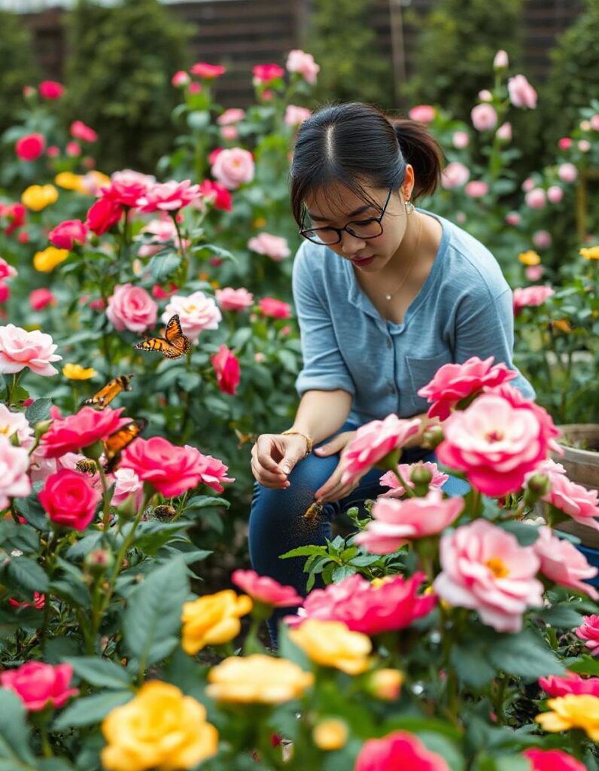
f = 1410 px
Prompt: Report the depth value at the pale pink rose at pixel (489,574). Report lengths in meters.
Response: 1.3 m, roughly.

Prompt: Report the depth value at the blue jeans. Report lengths in meters.
Response: 2.1 m, roughly.

Prompt: Report the depth value at the eyeglasses. Report lengths in meters.
Response: 2.0 m, roughly.

Prompt: Report the depth value at the light blue shirt. Report lengths in meters.
Response: 2.2 m, roughly.

